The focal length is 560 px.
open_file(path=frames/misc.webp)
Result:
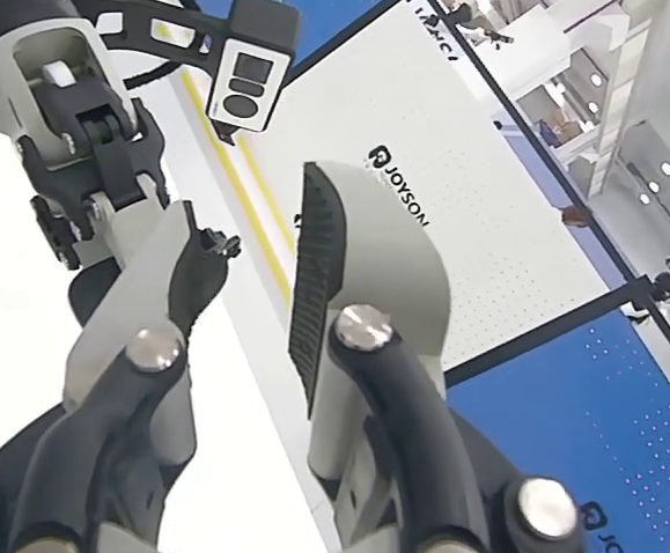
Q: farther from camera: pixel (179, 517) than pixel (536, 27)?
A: no
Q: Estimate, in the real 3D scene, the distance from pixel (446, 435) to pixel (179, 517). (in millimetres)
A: 450
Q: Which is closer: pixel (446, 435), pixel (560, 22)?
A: pixel (446, 435)
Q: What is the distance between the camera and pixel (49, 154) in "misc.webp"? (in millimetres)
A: 179
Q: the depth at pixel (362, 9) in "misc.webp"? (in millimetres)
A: 1755
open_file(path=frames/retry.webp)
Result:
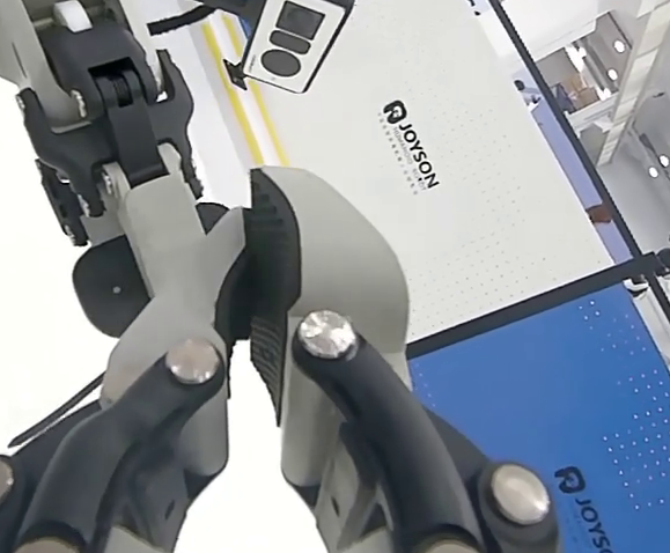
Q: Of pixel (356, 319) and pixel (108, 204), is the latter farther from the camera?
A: yes
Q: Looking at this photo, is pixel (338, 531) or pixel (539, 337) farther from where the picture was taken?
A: pixel (539, 337)
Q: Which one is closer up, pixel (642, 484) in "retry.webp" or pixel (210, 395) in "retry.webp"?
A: pixel (210, 395) in "retry.webp"
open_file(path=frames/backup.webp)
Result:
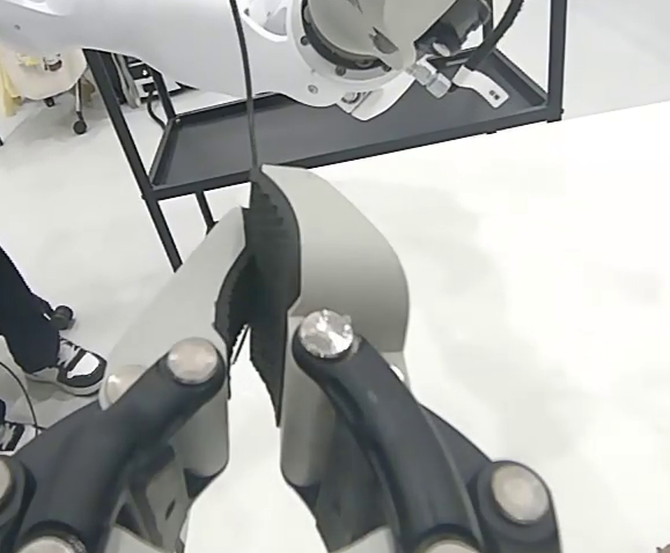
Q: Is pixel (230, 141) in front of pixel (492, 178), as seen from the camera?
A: no
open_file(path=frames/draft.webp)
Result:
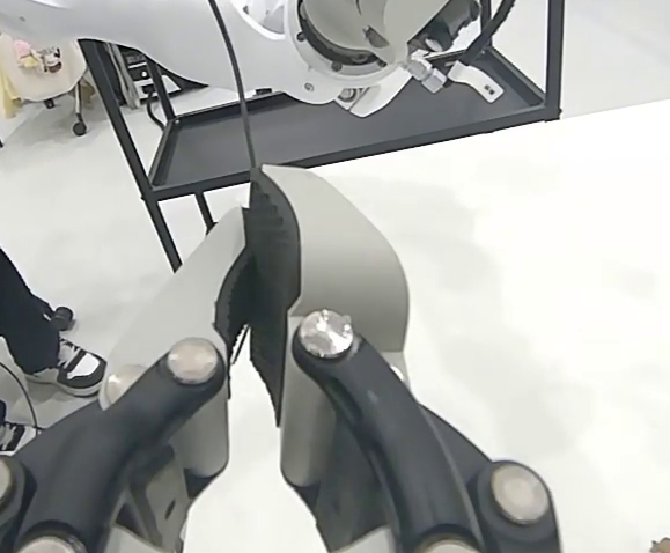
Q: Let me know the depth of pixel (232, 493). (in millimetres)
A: 347
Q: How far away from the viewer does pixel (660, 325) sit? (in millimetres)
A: 387
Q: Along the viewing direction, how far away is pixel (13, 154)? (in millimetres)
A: 1941
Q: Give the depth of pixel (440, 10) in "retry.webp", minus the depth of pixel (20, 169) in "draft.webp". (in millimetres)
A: -241
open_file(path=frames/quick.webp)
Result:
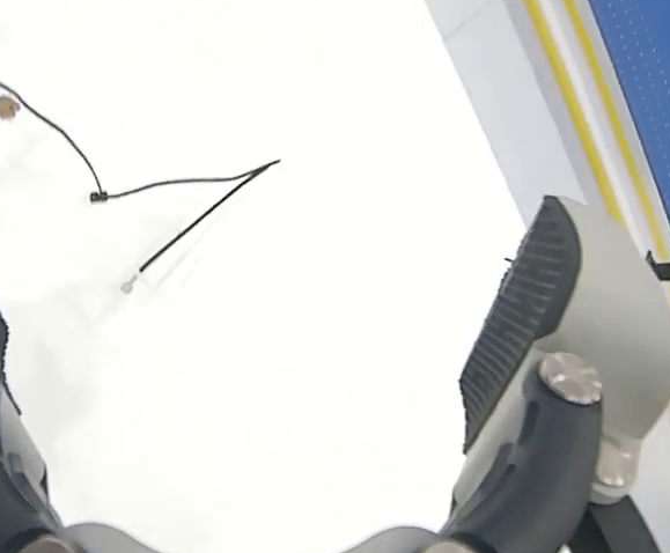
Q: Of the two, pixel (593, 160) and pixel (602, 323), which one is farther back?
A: pixel (593, 160)
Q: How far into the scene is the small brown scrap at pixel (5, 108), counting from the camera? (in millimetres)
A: 244
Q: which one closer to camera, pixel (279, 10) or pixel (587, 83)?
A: pixel (279, 10)
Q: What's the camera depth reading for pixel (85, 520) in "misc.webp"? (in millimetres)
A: 66
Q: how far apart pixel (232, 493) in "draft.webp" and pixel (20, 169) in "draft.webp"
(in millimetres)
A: 1893
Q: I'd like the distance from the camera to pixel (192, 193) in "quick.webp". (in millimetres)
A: 315
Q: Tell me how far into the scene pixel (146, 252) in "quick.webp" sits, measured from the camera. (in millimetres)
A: 296
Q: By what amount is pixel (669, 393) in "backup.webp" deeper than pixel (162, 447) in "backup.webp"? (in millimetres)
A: 279
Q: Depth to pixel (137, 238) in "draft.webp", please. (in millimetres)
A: 1460
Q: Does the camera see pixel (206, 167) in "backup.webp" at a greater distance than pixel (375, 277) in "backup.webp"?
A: yes
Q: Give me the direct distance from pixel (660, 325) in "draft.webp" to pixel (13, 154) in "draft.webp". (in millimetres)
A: 2144
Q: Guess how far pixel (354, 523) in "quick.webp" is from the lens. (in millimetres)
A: 399
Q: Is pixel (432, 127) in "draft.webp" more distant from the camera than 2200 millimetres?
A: no
